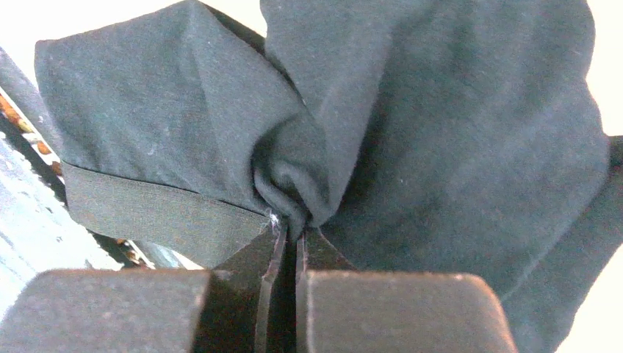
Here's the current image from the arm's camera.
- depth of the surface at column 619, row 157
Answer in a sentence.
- The surface at column 619, row 157 sits about 12.6 cm away.
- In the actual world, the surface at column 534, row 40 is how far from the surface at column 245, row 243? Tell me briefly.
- 14.3 cm
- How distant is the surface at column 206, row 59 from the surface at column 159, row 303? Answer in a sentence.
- The distance is about 10.9 cm.
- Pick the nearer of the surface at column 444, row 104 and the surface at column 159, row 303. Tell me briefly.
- Going with the surface at column 159, row 303.
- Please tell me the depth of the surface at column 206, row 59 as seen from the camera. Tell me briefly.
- About 12.1 cm.
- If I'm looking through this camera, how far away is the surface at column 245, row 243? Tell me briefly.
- Close to 15.1 cm.
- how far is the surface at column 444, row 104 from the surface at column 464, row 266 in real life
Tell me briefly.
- Around 7.1 cm.
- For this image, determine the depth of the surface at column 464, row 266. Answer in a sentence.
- The depth is 13.7 cm.
